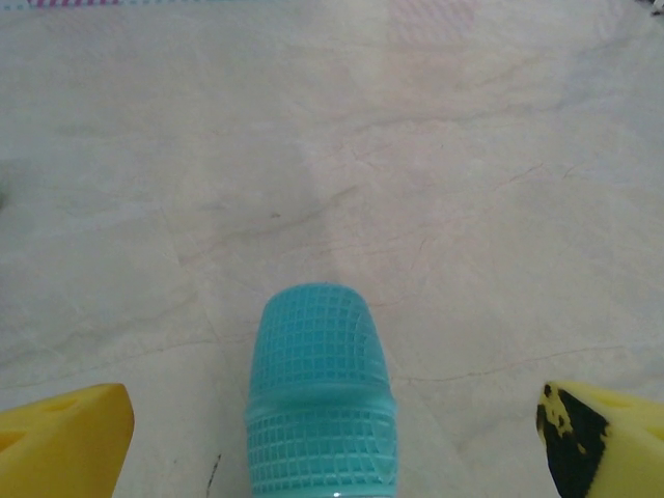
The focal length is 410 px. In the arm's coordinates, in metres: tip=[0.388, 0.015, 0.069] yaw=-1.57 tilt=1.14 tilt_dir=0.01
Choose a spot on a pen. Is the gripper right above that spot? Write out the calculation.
Pen: at (323, 394)
Where the gripper would land: (334, 423)
Error right in the picture ≈ -0.003 m
Error up in the picture ≈ 0.006 m
Picture right, in the arm's axes = (cos(yaw), sin(yaw)) = (cos(-1.57), sin(-1.57)) = (0.001, -1.000)
Picture up, in the arm's axes = (-sin(yaw), cos(yaw)) = (1.000, 0.001)
Move = error right × picture right + error up × picture up = -0.003 × (0.001, -1.000) + 0.006 × (1.000, 0.001) = (0.006, 0.003) m
Target = tip + move = (0.388, 0.015) + (0.006, 0.003) = (0.394, 0.018) m
Distance to move = √(0.006² + 0.003²) = 0.007 m
Lined up (within 0.02 m)? 0.007 < 0.02, so yes
